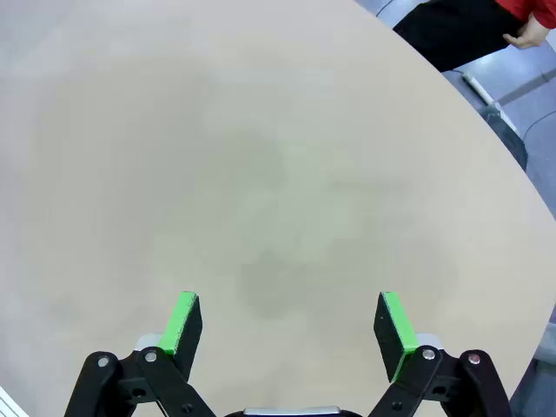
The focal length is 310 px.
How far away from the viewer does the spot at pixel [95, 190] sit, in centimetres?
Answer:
24.1 cm
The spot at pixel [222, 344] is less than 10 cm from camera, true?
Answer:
no
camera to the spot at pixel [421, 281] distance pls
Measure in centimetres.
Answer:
28.6 cm
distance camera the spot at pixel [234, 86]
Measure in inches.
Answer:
10.8 in
